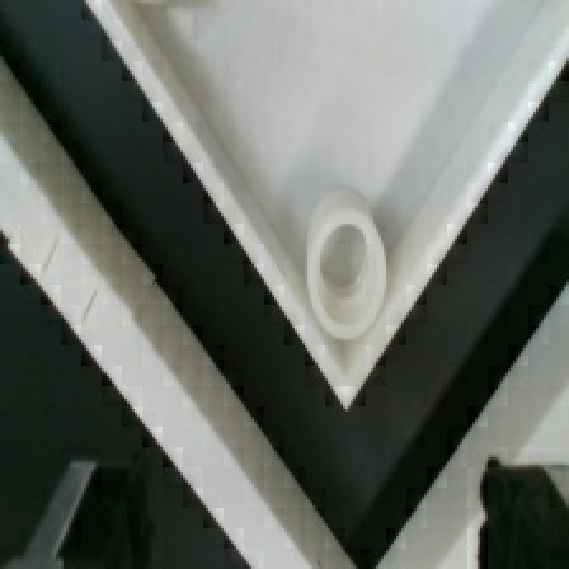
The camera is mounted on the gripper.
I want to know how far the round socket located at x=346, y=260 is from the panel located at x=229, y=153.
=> 2.5 in.
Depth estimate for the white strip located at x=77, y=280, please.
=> 6.9 in.
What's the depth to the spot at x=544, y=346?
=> 7.6 in.
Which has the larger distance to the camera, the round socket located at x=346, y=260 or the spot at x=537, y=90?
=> The round socket located at x=346, y=260.
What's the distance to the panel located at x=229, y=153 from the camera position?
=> 7.3 in.
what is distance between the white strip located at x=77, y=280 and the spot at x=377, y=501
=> 6.3 in.
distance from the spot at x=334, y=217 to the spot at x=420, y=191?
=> 1.9 in.
